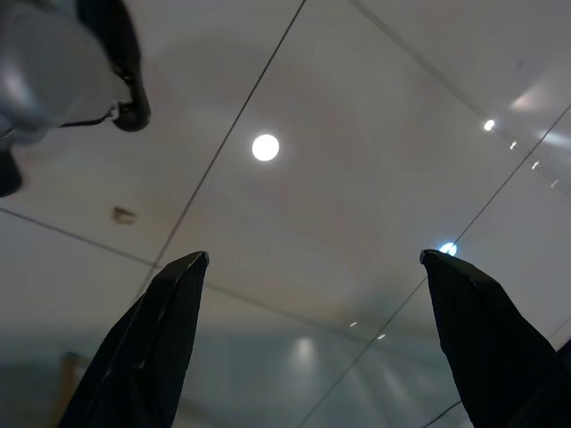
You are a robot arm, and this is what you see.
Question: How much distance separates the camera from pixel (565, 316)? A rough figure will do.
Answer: Depth: 101 cm.

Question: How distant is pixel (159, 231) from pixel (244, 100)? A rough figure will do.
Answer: Looks like 31 cm.

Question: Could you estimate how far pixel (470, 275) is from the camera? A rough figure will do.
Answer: Somewhere near 9 cm.

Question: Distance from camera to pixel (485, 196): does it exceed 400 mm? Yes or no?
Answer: Yes.

